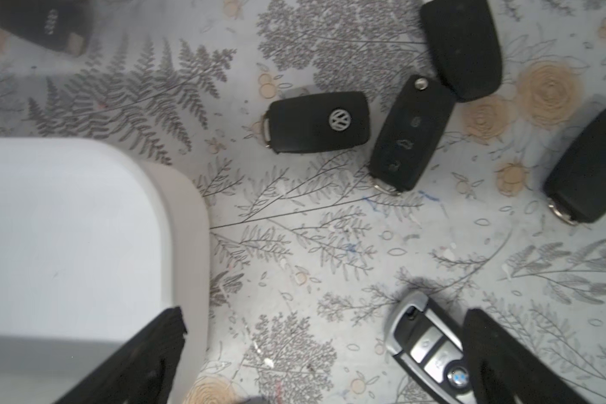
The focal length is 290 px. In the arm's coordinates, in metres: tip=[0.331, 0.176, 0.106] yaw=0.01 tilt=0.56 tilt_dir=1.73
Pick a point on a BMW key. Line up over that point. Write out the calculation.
BMW key: at (427, 348)
Going straight down, the gripper lands at: (337, 257)
Gap right in the image ≈ 0.053 m
Gap up in the image ≈ -0.044 m
Image right, in the arm's axes = (cos(yaw), sin(yaw)) = (cos(0.01), sin(0.01)) = (1.000, 0.010)
Image up, in the arm's axes = (-sin(yaw), cos(yaw)) = (-0.010, 1.000)
Move = gap right × image right + gap up × image up = 0.053 × (1.000, 0.010) + (-0.044) × (-0.010, 1.000) = (0.053, -0.043) m
Goal = tip + move = (0.331, 0.176) + (0.053, -0.043) = (0.384, 0.133) m
Length of the move = √(0.053² + (-0.043)²) = 0.068 m
Already lined up (within 0.02 m)? 0.068 ≥ 0.02, so no
